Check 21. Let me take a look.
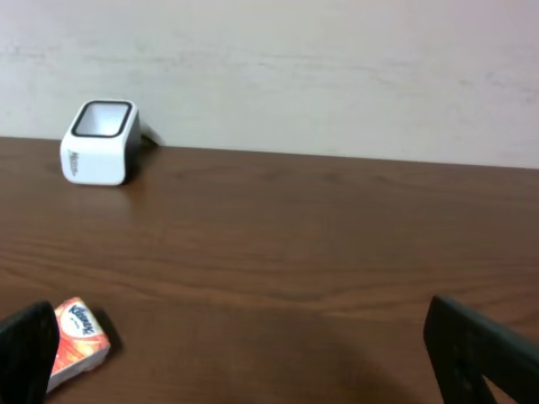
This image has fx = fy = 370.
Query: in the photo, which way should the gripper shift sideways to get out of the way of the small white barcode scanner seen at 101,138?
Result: right
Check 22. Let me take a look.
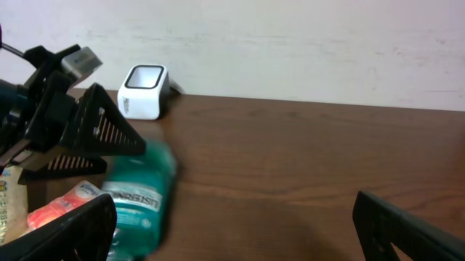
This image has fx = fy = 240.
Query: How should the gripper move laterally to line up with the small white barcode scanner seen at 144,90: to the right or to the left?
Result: left
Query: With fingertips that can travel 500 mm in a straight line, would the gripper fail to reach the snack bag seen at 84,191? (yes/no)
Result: no
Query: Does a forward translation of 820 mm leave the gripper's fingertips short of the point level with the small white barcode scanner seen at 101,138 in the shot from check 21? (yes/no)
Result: no
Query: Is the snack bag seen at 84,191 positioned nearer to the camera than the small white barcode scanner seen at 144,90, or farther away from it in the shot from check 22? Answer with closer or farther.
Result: closer
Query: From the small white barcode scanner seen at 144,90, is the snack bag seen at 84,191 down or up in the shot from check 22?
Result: down
